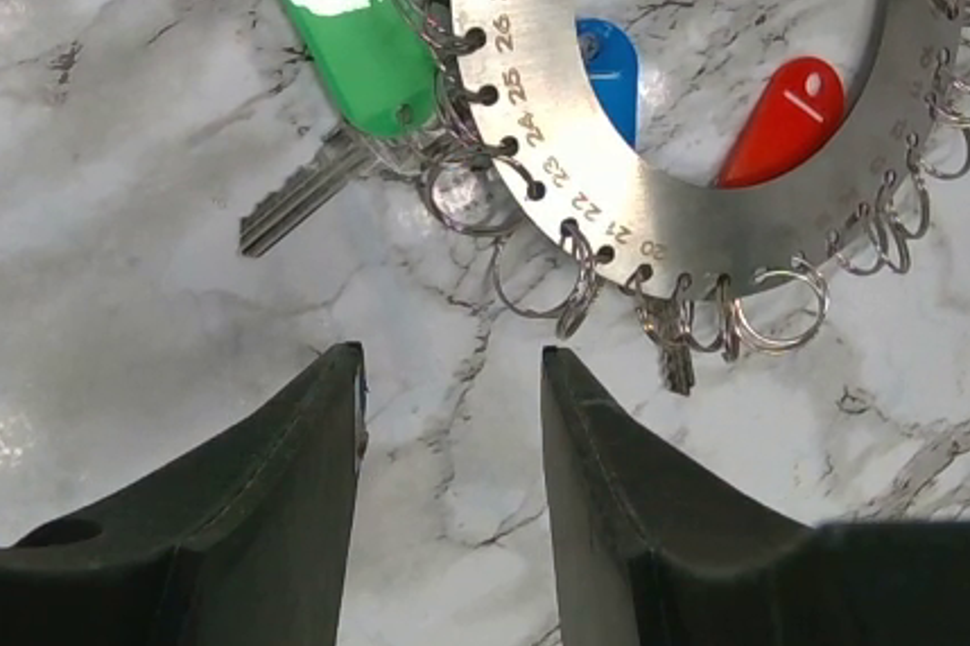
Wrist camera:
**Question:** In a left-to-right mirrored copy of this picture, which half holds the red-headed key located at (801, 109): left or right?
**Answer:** left

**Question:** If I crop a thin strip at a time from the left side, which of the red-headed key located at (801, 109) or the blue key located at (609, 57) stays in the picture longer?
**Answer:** the red-headed key

